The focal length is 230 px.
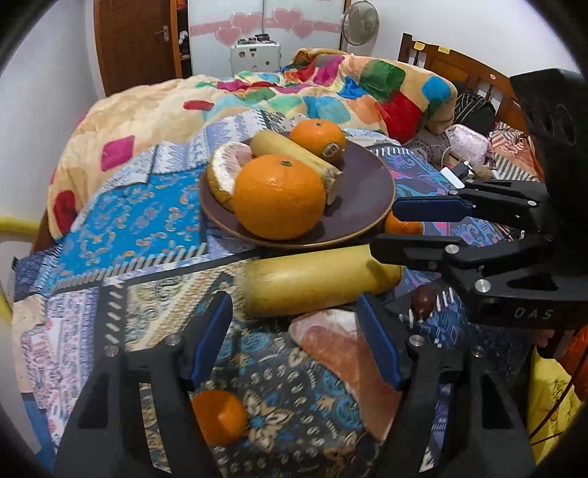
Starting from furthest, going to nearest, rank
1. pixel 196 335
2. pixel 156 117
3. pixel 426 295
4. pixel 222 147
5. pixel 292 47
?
pixel 292 47, pixel 156 117, pixel 222 147, pixel 426 295, pixel 196 335

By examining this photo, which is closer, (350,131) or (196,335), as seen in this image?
(196,335)

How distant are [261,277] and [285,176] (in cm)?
6.4

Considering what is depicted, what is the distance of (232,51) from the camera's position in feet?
3.758

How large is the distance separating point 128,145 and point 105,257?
0.339m

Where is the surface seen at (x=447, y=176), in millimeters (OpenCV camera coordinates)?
(472, -187, 562)

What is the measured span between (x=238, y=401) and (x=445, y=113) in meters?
0.843

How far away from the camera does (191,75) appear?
1390 mm

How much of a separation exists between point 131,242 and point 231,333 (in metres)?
0.137

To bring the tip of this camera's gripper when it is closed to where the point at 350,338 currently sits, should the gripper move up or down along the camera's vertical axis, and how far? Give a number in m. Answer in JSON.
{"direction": "down", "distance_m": 0.024}

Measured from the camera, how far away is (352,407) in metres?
0.103

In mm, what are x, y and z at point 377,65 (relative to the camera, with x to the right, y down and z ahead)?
(266, -555, 535)

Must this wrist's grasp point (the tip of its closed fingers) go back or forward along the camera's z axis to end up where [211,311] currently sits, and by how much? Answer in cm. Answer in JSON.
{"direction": "back", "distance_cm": 3.7}

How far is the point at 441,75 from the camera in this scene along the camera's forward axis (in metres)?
0.910

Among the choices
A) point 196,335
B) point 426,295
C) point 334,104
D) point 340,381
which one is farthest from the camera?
point 334,104

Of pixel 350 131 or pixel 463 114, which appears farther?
pixel 463 114

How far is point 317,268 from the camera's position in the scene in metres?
0.131

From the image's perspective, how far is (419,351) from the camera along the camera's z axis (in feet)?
0.214

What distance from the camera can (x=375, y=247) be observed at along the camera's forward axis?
0.124 m

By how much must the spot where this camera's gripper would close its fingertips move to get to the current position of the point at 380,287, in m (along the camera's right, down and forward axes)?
(0.056, -0.002, 0.006)

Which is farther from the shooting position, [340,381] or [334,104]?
[334,104]

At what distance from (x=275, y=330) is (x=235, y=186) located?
0.100 m

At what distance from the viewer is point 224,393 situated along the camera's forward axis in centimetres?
9.5

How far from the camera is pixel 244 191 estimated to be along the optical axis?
0.139 m

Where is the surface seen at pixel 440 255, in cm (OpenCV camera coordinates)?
(7.1, 0.9, 9.4)

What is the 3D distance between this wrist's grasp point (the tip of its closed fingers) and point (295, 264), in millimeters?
19

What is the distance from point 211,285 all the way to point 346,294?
9.7 centimetres
